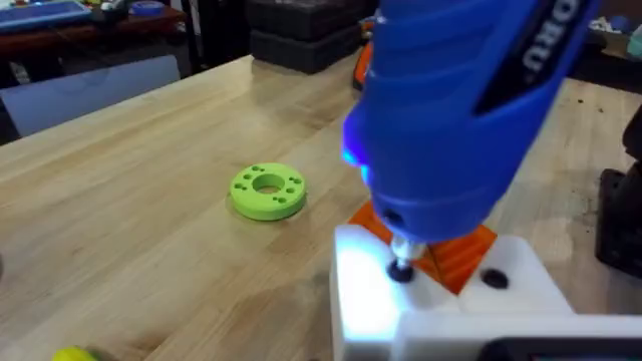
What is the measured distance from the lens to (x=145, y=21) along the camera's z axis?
1401 mm

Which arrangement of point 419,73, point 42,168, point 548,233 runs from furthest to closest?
point 42,168
point 548,233
point 419,73

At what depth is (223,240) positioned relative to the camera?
15.02 inches

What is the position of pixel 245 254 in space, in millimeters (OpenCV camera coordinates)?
(-73, 71, 368)

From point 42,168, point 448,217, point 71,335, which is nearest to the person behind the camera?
point 448,217

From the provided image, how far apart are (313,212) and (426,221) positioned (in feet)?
0.984

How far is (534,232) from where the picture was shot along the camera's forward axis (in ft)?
1.360

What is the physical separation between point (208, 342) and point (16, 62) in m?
1.280

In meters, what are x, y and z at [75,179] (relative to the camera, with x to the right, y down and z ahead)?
(-0.297, -0.005, 0.447)

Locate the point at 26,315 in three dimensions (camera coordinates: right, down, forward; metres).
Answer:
(-0.243, 0.109, 0.304)

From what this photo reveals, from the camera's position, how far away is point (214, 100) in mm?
639

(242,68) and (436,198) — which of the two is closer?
(436,198)

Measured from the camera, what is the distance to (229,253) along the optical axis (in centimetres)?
36.8

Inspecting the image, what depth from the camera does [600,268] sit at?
37.7 cm

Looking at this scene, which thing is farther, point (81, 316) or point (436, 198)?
point (81, 316)

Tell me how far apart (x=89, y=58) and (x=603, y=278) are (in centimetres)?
156.6

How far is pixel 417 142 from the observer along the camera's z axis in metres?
0.106

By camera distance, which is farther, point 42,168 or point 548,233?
point 42,168

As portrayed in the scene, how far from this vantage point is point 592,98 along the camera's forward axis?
2.376ft

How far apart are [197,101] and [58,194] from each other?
274 millimetres

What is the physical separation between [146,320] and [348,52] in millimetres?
716

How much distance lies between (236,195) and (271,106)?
0.263 meters

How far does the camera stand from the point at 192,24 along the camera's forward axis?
2.529 metres
